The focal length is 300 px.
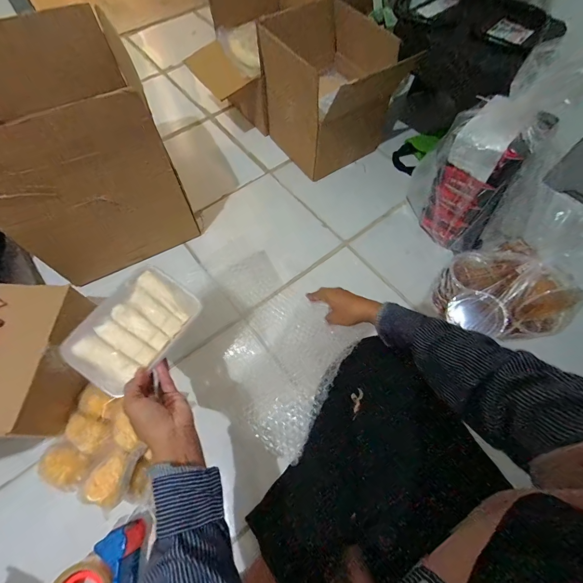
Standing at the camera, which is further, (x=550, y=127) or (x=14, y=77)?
(x=14, y=77)

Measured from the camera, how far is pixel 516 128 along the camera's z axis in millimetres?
470

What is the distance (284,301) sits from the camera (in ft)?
2.173

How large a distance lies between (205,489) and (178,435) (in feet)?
0.219

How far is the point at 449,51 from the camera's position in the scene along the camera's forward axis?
0.754m

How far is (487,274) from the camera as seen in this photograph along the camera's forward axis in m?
0.555

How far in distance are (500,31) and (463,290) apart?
0.610 metres

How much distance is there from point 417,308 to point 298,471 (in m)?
0.409

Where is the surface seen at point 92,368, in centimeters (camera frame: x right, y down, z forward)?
(-26.8, 10.3, 40.2)

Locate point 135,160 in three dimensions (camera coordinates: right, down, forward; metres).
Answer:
(-0.282, -0.238, 0.541)

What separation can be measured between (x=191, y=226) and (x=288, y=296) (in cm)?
28.3

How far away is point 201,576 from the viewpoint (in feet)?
0.953

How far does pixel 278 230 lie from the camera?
81.7 cm

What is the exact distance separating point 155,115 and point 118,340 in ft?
3.619

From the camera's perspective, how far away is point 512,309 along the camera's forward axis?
506 mm

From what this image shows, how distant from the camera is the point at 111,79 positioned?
2.114ft

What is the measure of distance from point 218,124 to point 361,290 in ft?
2.335

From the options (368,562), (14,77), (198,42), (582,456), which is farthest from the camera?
(198,42)

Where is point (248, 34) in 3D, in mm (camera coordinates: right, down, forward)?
(-112, -674, 786)

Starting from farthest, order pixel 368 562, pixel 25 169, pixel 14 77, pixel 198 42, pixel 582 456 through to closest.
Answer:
1. pixel 198 42
2. pixel 14 77
3. pixel 25 169
4. pixel 368 562
5. pixel 582 456

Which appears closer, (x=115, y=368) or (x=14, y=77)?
(x=115, y=368)

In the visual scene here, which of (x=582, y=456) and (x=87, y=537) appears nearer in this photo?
(x=582, y=456)

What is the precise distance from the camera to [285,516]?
445 millimetres
